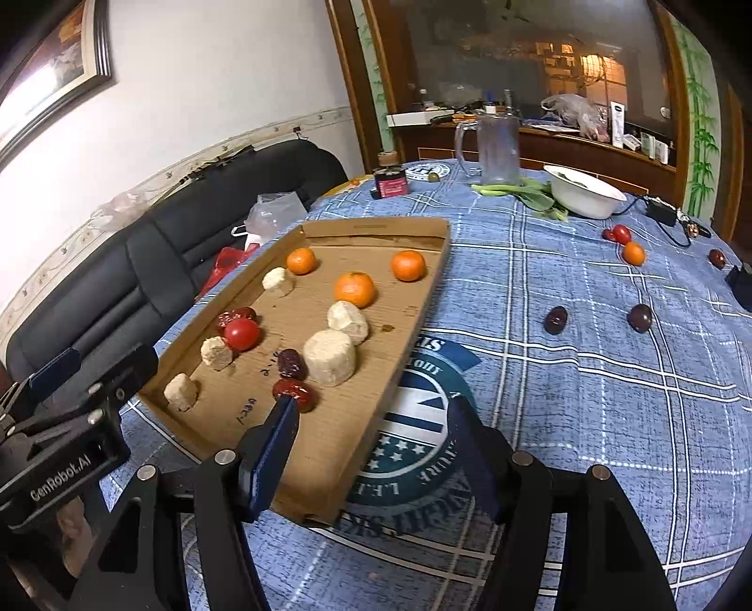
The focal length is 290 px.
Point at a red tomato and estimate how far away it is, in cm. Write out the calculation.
Position in the image: (241, 332)
Edge pixels: (242, 318), (242, 351)
Size in the image = 351 - 318 = 33 px
True size ≈ 2.9 cm
Distance = focal length · true size / size in the image = 290 · 2.9 / 33 = 25.5 cm
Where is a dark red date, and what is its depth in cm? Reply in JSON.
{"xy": [309, 402], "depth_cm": 18.4}
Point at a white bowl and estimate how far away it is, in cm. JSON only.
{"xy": [578, 191], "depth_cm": 30.9}
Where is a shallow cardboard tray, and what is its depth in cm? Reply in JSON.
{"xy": [335, 440], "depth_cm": 17.2}
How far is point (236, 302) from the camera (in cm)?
29.2
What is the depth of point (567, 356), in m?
0.18
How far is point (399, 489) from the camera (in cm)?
14.3
